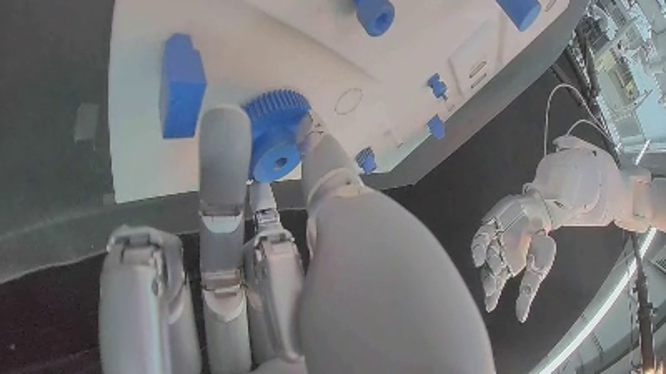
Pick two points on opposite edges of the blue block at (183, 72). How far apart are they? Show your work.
Actual size ≈ 3.0 cm
Edges: (183, 35), (183, 137)
Apparent size = 137 - 35 = 102 px
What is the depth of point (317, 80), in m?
0.123
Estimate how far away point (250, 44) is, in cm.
8.2
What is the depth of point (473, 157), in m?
0.651
